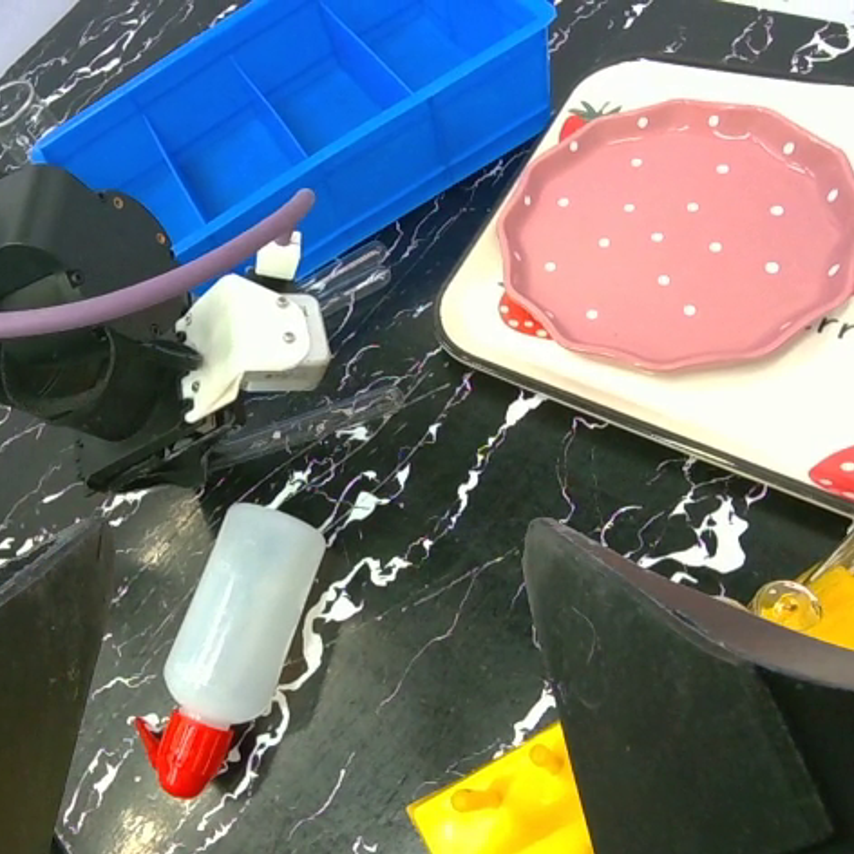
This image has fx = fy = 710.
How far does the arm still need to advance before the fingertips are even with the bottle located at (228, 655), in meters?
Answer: 0.06 metres.
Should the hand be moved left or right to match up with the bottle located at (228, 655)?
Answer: Going by the photo, left.
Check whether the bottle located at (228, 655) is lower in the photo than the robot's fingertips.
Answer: Yes.
